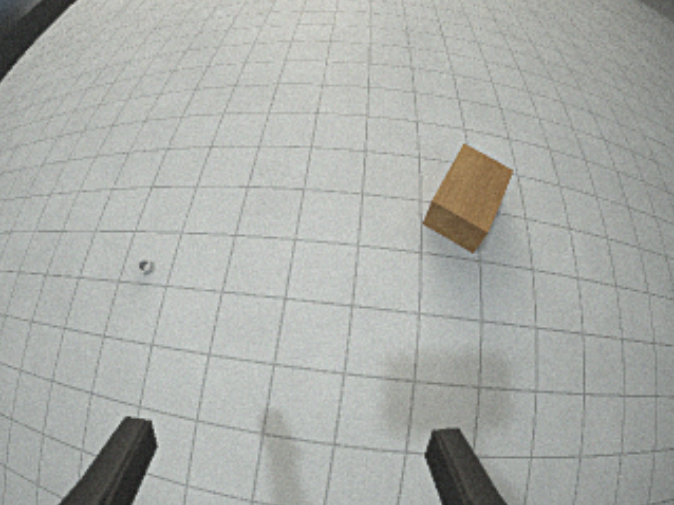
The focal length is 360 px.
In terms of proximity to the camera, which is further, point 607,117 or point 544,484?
point 607,117

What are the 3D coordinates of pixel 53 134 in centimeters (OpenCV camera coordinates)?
(-27.9, -13.6, 27.6)

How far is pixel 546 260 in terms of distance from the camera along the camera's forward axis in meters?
0.206

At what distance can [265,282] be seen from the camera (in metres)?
0.199

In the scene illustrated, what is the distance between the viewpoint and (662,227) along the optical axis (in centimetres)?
22.5

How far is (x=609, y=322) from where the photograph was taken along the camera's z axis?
0.189 meters

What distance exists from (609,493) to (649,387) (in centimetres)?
7.6

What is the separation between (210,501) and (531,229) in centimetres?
25.1

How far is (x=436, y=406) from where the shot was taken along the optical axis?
168 millimetres

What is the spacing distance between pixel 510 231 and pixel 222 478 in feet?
0.729

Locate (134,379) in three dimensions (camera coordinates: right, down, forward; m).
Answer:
(-0.115, 0.069, 0.172)

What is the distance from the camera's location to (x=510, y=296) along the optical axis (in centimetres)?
19.5

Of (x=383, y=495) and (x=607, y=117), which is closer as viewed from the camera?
(x=383, y=495)

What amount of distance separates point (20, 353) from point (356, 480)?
241mm

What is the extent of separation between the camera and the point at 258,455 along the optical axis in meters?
0.157

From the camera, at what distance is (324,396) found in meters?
0.171
